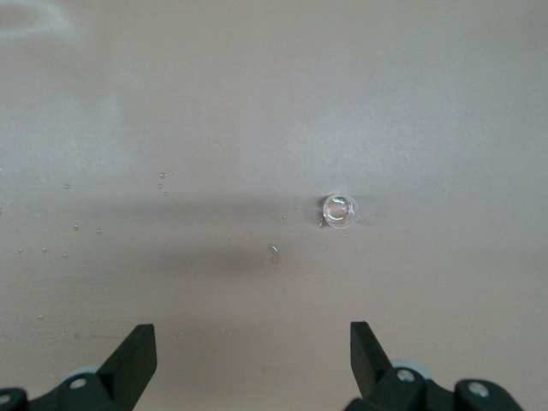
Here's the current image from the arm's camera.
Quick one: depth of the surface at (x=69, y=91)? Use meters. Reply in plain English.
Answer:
The surface at (x=69, y=91) is at a depth of 0.546 m.
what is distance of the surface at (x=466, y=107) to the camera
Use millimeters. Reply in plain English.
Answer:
The z-distance from the camera to the surface at (x=466, y=107) is 508 mm.
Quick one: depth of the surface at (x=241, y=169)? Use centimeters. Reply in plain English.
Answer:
In this image, the depth of the surface at (x=241, y=169) is roughly 54.1 cm.
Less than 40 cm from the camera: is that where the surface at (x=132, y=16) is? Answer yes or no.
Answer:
no
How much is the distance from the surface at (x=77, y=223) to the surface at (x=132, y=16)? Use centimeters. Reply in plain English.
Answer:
distance from the surface at (x=77, y=223) to the surface at (x=132, y=16) is roughly 35.6 cm
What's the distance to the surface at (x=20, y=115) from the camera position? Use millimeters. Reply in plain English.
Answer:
The surface at (x=20, y=115) has a depth from the camera of 556 mm.
